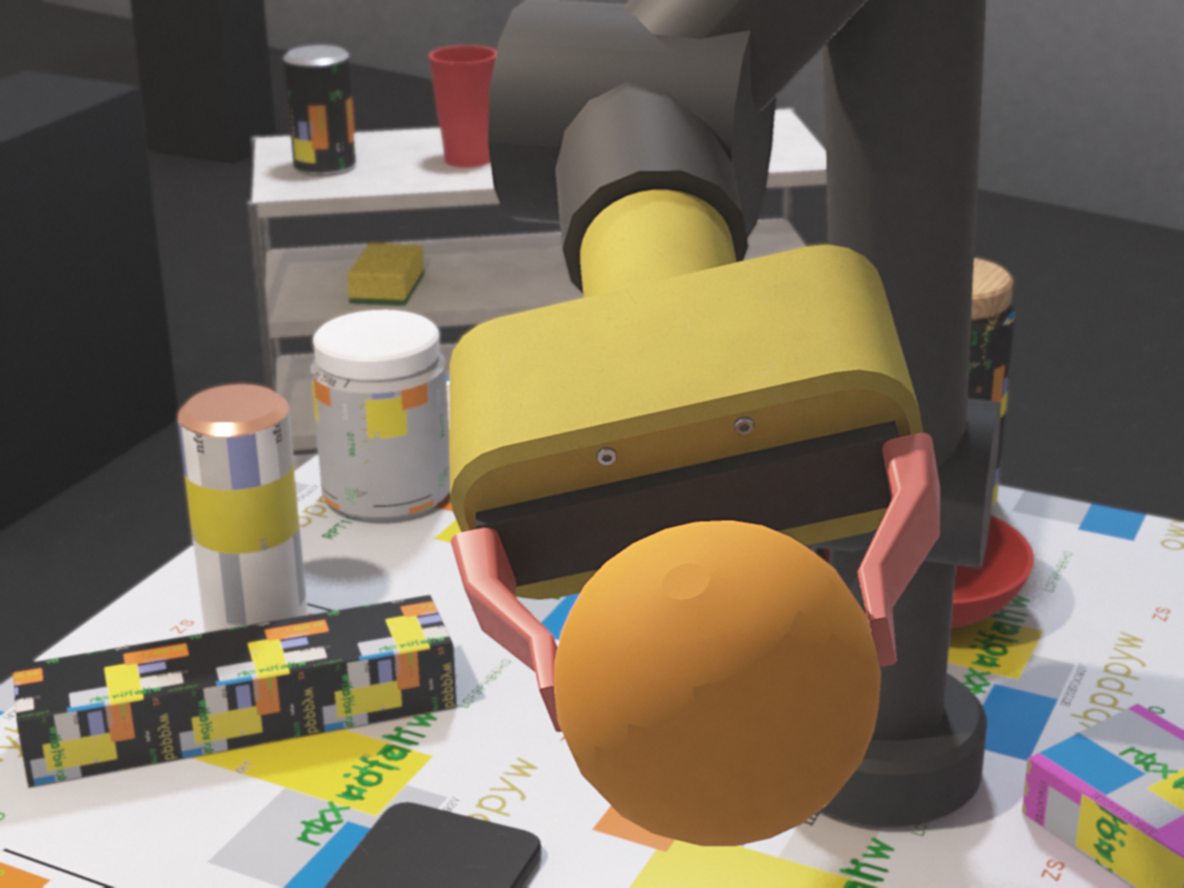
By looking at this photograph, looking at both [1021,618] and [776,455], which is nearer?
[776,455]

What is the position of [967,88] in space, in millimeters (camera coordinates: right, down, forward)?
(124, -118, 623)

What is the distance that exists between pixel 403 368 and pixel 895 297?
0.42m

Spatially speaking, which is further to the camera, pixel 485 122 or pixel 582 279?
pixel 485 122

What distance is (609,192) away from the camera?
53.3 centimetres

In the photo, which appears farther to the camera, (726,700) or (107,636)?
(107,636)

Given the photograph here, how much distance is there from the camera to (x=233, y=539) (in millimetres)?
912

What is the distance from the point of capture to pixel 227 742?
878 millimetres

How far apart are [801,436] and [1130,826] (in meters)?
0.40

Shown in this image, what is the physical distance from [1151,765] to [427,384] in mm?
446

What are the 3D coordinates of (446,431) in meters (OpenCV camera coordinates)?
(-0.084, -0.007, 1.083)

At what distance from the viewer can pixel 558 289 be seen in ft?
6.58

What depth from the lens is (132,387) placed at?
286.1 cm

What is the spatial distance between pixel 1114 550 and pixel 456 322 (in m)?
1.03

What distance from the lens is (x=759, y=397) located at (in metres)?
0.45

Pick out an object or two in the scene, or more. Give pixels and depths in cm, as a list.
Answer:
- box (231, 689): 86.7 cm
- jar (381, 414): 104.4 cm

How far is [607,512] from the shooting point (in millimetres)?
461

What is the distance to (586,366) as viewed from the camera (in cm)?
47.1
